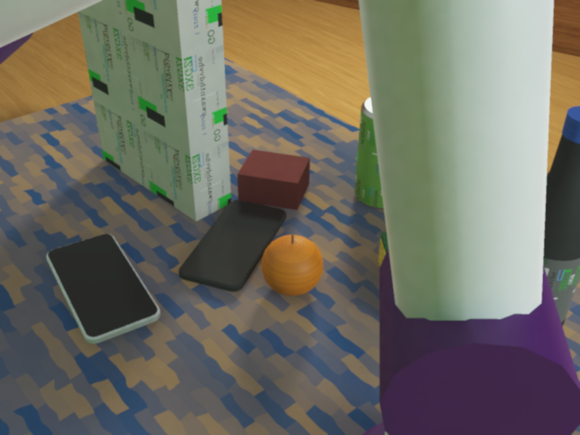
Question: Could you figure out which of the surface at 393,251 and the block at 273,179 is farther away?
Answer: the block at 273,179

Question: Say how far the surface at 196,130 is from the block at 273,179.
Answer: 11.6 cm

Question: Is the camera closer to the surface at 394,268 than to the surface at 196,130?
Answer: yes

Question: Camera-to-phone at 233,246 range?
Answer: 73.5 cm

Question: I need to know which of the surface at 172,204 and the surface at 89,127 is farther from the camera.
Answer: the surface at 89,127

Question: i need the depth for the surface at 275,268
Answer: 65.2 cm

